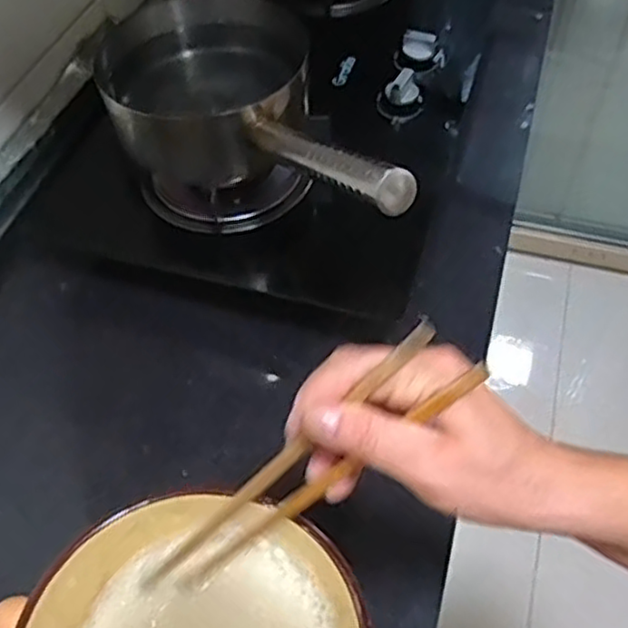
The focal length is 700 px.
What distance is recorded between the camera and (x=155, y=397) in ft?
2.243

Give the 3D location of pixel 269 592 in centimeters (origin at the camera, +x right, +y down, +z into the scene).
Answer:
(-2.6, 16.3, 41.4)

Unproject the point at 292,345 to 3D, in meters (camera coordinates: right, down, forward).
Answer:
(-0.022, 0.032, 0.715)

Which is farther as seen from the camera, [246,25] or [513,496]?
[246,25]

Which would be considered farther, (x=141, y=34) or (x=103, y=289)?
(x=103, y=289)

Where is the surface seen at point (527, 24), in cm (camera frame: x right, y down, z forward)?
(39.6, -53.8, 128.7)

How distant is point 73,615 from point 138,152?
407mm

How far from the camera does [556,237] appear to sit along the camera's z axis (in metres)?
1.619

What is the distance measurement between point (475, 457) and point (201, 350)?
458 millimetres

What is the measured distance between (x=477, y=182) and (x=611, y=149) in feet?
2.503

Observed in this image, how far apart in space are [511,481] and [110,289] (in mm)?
551

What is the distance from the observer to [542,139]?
1504 millimetres

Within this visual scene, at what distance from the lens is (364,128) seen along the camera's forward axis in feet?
2.766

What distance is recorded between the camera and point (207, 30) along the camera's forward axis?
2.352ft

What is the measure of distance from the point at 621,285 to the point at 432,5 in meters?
0.783

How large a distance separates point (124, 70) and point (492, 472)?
1.901ft

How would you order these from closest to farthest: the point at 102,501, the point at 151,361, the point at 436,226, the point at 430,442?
the point at 430,442 < the point at 102,501 < the point at 151,361 < the point at 436,226

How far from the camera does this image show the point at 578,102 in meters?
1.426

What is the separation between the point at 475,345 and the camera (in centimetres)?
72.7

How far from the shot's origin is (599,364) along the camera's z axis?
180.6 centimetres

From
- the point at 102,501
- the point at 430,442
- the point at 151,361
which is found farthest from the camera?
the point at 151,361

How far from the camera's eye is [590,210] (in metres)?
1.578
